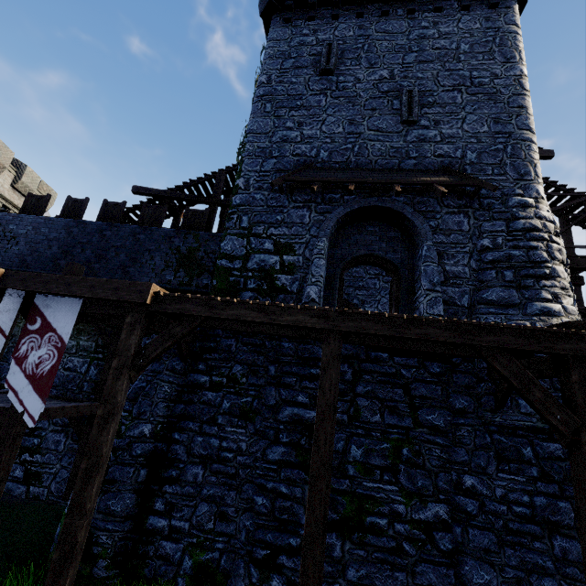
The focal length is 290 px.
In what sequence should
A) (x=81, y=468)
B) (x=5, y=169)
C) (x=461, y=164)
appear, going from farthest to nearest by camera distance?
(x=5, y=169) → (x=461, y=164) → (x=81, y=468)

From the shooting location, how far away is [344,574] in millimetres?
5590

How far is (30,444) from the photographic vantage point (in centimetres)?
1047

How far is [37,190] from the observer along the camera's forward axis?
73.2 ft

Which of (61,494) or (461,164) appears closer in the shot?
(461,164)

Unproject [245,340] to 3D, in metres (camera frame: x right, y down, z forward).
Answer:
(-1.30, 1.30, 8.09)

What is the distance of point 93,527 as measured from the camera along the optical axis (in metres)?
6.06

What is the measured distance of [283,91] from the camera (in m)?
11.3

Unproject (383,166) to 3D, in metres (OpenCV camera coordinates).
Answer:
(2.98, -4.19, 9.68)

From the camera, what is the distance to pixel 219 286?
9.12 metres

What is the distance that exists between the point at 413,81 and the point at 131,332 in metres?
12.3

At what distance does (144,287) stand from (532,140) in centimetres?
1209

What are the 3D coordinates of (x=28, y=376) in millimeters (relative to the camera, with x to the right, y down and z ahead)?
(-5540, 1757, 6145)

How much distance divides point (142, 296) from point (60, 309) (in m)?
2.29

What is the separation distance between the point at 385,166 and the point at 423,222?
7.89ft

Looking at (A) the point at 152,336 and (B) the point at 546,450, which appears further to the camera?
(A) the point at 152,336

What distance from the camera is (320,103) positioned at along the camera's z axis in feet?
35.7

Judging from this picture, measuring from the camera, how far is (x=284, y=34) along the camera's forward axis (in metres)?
12.4

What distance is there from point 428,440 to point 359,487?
6.10 feet

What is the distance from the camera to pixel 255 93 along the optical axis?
1162cm

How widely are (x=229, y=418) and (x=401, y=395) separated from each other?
4239mm

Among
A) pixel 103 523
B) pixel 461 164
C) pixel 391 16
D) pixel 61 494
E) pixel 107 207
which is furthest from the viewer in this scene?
pixel 107 207

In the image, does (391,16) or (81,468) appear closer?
(81,468)
